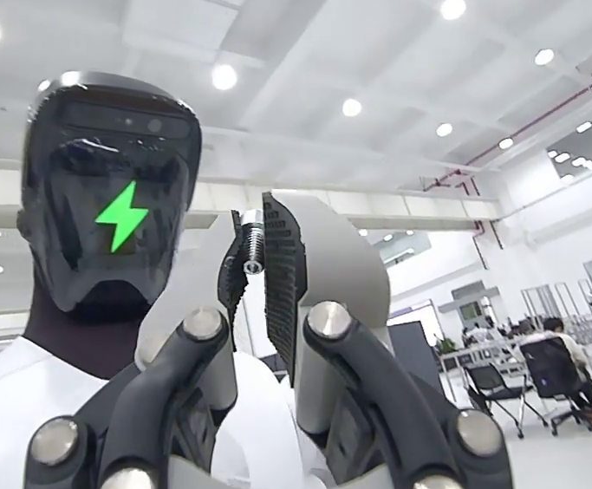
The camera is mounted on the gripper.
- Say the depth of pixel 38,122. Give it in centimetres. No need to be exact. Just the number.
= 33
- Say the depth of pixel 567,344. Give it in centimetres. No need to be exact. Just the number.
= 312
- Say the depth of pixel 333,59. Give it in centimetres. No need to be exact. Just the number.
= 453
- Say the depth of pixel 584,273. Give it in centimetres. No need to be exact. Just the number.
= 615
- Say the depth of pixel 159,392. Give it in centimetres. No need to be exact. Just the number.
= 7
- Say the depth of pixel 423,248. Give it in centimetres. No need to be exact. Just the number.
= 713
